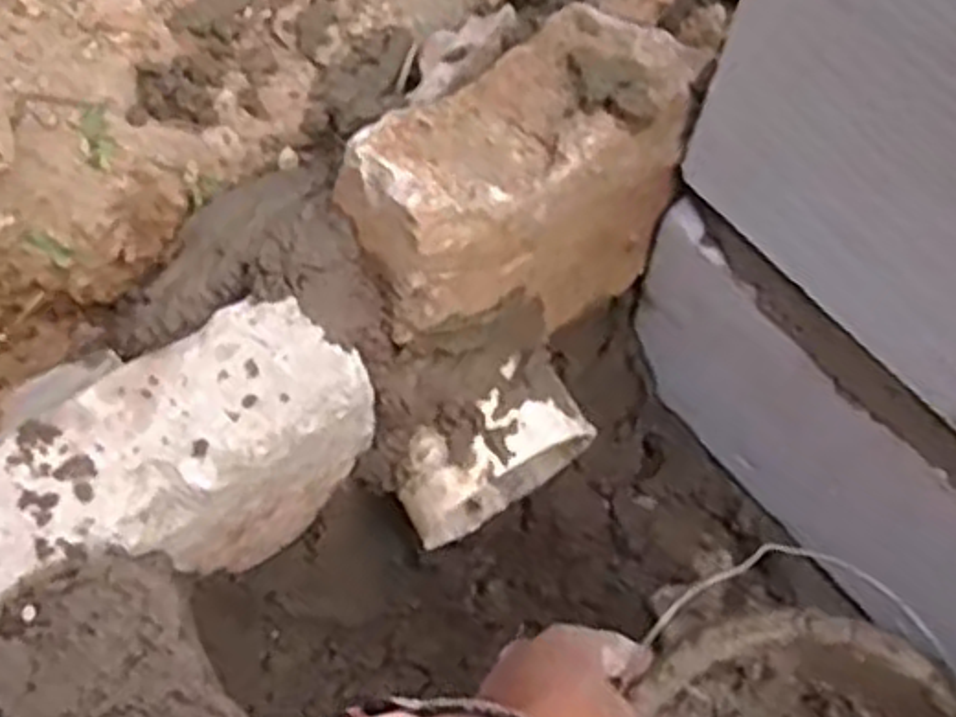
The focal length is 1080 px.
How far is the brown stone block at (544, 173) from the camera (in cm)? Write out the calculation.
Edges: (369, 260), (709, 56)
Actual size ≈ 21.1 cm
Size in the image = √((709 − 369)² + (260 − 56)²) = 397 px
Depth = focal length × actual size ÷ size in the image = 1080 × 21.1 ÷ 397 = 57.4 cm
